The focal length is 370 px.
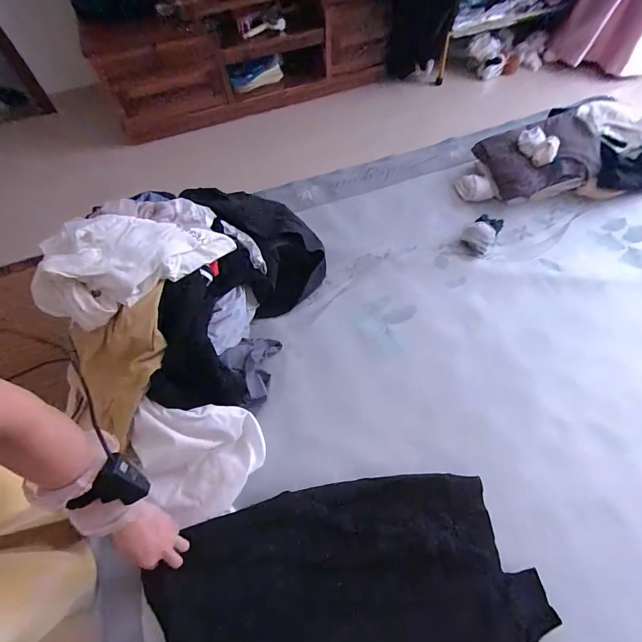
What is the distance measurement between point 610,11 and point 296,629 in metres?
2.701

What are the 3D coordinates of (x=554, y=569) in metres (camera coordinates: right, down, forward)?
(0.403, 0.430, 0.641)

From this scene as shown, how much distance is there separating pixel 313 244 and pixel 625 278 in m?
0.775

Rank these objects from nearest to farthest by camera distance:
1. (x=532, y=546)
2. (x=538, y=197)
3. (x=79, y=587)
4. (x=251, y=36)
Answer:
1. (x=79, y=587)
2. (x=532, y=546)
3. (x=538, y=197)
4. (x=251, y=36)

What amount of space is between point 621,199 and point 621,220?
0.246ft

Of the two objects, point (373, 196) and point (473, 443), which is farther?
point (373, 196)

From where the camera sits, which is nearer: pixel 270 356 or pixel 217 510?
pixel 217 510

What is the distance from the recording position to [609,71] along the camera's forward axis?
76.25 inches

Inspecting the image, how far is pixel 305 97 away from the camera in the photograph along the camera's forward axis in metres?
1.911

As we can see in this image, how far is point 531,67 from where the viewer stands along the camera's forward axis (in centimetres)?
202.3

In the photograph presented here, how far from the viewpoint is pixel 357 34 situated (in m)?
1.798

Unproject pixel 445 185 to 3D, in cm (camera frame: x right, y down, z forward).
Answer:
(36.2, -39.5, 107.9)

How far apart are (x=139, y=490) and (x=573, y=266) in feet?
3.491

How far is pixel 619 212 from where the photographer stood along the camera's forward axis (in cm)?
102.0

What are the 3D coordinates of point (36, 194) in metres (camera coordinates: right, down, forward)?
(-1.322, -0.586, 1.720)

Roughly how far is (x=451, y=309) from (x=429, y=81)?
172.3 cm

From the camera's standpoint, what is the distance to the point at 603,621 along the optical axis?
0.608m

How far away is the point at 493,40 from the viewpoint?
6.283 ft

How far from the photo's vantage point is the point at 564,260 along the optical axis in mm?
970

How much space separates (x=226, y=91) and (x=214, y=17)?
274 millimetres

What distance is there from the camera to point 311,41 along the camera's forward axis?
1.772 meters

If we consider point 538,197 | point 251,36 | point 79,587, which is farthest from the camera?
point 251,36

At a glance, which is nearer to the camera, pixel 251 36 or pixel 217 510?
pixel 217 510
